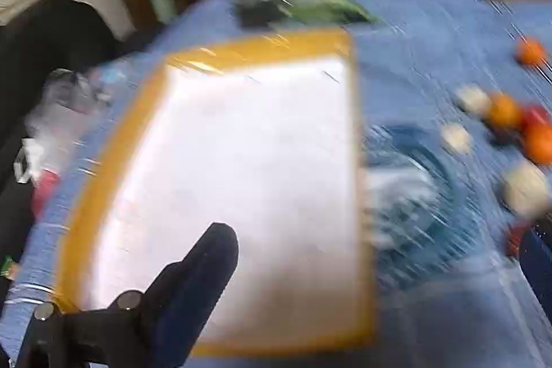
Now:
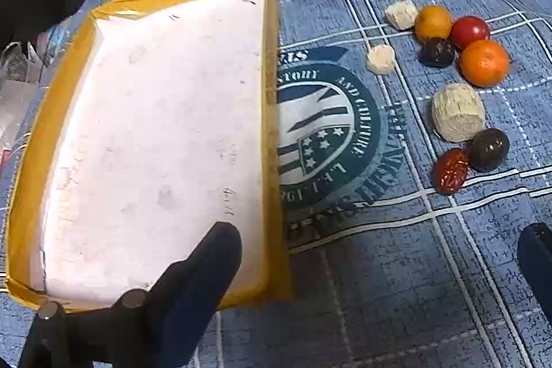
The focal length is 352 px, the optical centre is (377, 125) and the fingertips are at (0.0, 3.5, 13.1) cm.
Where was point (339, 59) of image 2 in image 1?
[416, 135]
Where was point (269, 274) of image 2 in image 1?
[356, 326]
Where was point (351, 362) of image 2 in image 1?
out of view
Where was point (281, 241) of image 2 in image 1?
[367, 295]
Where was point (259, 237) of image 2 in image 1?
[345, 291]
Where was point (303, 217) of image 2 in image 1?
[389, 276]
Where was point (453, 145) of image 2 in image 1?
[522, 217]
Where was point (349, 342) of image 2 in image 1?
out of view
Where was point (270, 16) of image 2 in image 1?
[352, 91]
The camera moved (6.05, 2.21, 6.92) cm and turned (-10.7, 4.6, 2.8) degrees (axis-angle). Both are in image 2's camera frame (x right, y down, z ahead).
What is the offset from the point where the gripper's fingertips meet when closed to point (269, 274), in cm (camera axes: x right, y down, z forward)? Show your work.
In image 1: (356, 326)
Lens distortion: too large to triangulate
Estimated depth ≈ 14.2 cm
Right of the camera ≈ -4.8 cm
Down from the camera ≈ 6.6 cm
From the fingertips = (right, down, depth) - fingertips = (-4.8, 6.6, 14.2) - (0.0, 3.5, 13.1) = (-4.8, 3.1, 1.1) cm
Between the fingers? no
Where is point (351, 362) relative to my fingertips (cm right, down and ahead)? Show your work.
In image 1: out of view, so can't triangulate
Estimated depth ≈ 14.6 cm
Right of the camera ≈ -1.3 cm
Down from the camera ≈ 11.7 cm
From the fingertips = (right, down, depth) - fingertips = (-1.3, 11.7, 14.6) - (0.0, 3.5, 13.1) = (-1.3, 8.2, 1.5) cm
Between the fingers? no
